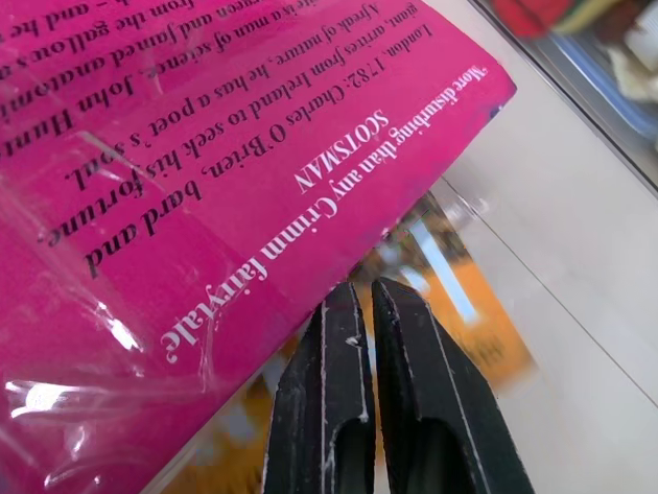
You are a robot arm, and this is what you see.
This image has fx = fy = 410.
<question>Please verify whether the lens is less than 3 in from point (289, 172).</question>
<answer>No.</answer>
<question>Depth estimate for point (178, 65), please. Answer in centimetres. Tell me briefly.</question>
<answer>From where the picture was taken, point (178, 65) is about 9.9 cm away.</answer>
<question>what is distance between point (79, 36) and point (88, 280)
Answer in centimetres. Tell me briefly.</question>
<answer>The vector from point (79, 36) to point (88, 280) has a length of 6.0 cm.</answer>
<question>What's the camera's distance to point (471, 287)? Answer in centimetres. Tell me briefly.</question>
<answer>Measured from the camera, point (471, 287) is 13.1 cm away.</answer>
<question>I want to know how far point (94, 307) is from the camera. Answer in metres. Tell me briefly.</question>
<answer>The estimated depth of point (94, 307) from the camera is 0.073 m.</answer>
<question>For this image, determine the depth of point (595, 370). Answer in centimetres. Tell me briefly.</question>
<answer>The distance between the lens and point (595, 370) is 16.8 cm.</answer>
